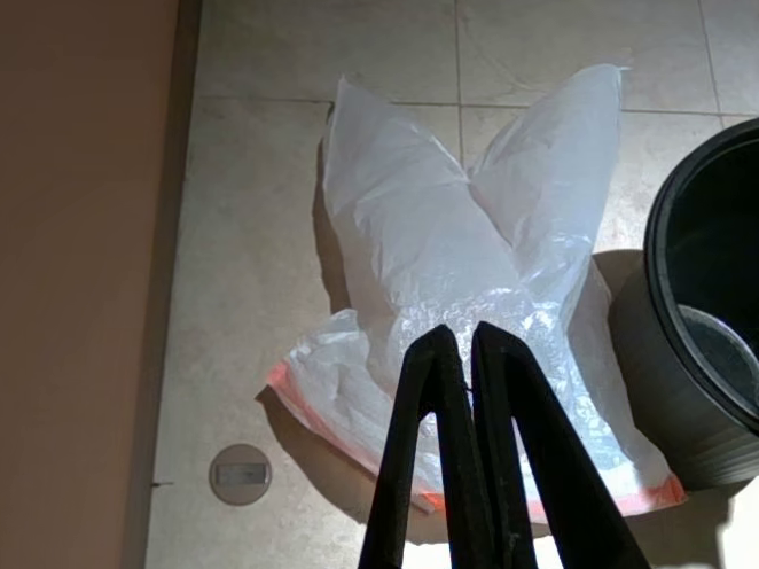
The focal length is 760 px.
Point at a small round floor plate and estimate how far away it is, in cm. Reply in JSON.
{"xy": [242, 464], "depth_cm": 77.0}
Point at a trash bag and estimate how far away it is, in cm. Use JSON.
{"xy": [467, 243], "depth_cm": 62.8}
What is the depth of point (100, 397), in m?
0.611
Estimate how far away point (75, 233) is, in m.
0.556
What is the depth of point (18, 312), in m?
0.466
